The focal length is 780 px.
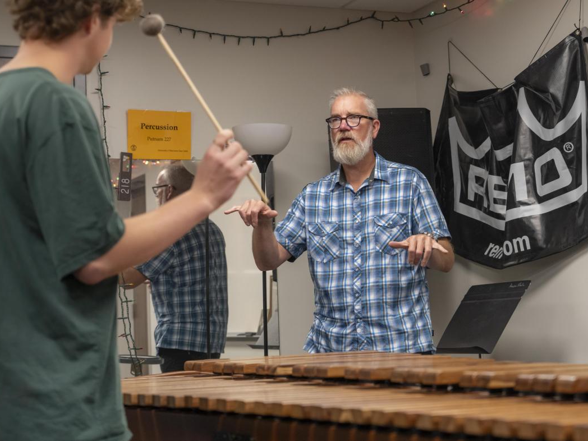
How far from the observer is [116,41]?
14.7 ft

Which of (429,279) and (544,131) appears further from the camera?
(429,279)

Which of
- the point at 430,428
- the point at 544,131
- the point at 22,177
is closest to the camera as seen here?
the point at 22,177

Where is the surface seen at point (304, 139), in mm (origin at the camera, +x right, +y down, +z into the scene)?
(69, -505, 4872)

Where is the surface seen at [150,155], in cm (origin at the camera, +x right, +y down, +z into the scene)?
(-83, -37, 445)

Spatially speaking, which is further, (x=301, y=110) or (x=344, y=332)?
(x=301, y=110)

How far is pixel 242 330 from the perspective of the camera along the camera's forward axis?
14.4 feet

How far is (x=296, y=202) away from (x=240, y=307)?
4.49ft

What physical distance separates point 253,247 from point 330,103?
0.84 metres

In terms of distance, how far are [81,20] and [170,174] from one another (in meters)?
3.15

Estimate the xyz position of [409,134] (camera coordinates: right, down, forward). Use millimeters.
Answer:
(675, -499, 4537)

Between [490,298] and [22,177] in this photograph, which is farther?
[490,298]

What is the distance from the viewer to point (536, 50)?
13.3 ft

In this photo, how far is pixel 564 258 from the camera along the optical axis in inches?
152

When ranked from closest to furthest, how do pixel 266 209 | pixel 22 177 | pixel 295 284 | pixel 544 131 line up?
1. pixel 22 177
2. pixel 266 209
3. pixel 544 131
4. pixel 295 284

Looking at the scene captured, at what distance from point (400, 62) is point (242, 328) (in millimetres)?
2076

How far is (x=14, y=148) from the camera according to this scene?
1.13 m

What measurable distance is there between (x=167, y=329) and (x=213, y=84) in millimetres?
1516

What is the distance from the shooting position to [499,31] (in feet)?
14.3

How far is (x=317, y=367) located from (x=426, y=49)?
3595 mm

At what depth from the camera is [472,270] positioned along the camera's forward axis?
4530 millimetres

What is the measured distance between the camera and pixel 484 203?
4.25m

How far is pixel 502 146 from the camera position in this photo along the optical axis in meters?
4.12
